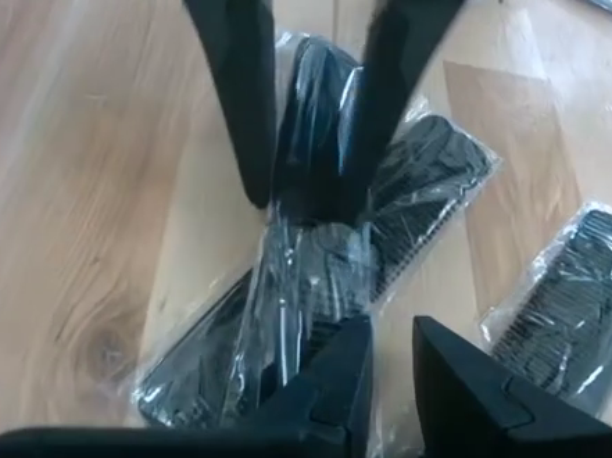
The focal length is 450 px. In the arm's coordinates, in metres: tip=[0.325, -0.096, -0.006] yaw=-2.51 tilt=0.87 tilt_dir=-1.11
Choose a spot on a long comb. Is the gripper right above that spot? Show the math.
Long comb: pixel (314, 297)
Where the gripper would land: (387, 345)
Error right in the image ≈ -0.021 m
Error up in the image ≈ 0.009 m
Image right, in the arm's axes = (cos(yaw), sin(yaw)) = (cos(-2.51), sin(-2.51)) = (-0.807, -0.590)
Image up, in the arm's axes = (-sin(yaw), cos(yaw)) = (0.590, -0.807)
Move = error right × image right + error up × image up = -0.021 × (-0.807, -0.590) + 0.009 × (0.590, -0.807) = (0.022, 0.005) m
New position = tip + move = (0.325, -0.096) + (0.022, 0.005) = (0.347, -0.091) m
Length of the move = √(0.022² + 0.005²) = 0.023 m
Lined up (within 0.02 m)? 0.023 ≥ 0.02, so no
